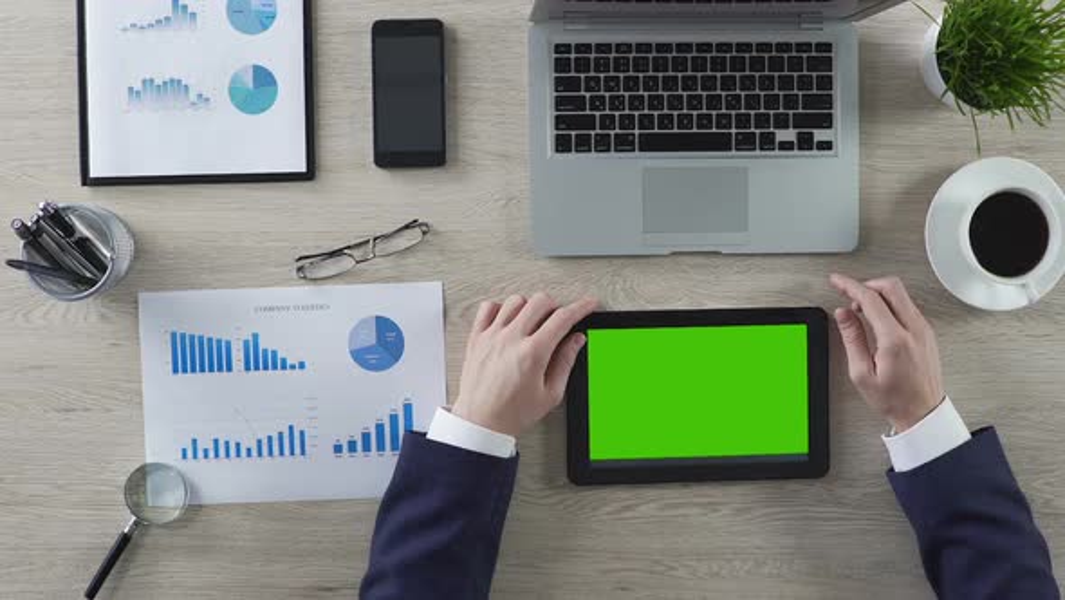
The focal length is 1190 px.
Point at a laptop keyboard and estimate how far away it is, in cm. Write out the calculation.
Pixel: (697, 96)
Edges: (556, 96), (834, 96)
Apparent size = 834 - 556 = 278 px
Physical size ≈ 26.7 cm
Distance = focal length × physical size / apparent size = 1190 × 26.7 / 278 = 114.3 cm
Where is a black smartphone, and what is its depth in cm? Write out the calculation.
Pixel: (408, 93)
Edges: (408, 20), (408, 165)
Apparent size = 165 - 20 = 145 px
Physical size ≈ 13.9 cm
Distance = focal length × physical size / apparent size = 1190 × 13.9 / 145 = 114.1 cm
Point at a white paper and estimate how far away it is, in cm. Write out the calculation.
Pixel: (289, 391)
Edges: (145, 405), (441, 365)
Apparent size = √((441 - 145)² + (405 - 365)²) = 299 px
Physical size ≈ 29.2 cm
Distance = focal length × physical size / apparent size = 1190 × 29.2 / 299 = 116.2 cm
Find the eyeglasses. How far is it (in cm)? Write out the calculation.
Pixel: (361, 252)
Edges: (296, 273), (430, 228)
Apparent size = √((430 - 296)² + (273 - 228)²) = 141 px
Physical size ≈ 13.8 cm
Distance = focal length × physical size / apparent size = 1190 × 13.8 / 141 = 116.5 cm
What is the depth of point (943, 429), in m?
1.114
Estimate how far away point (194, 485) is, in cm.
115.9
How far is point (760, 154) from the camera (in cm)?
114.5
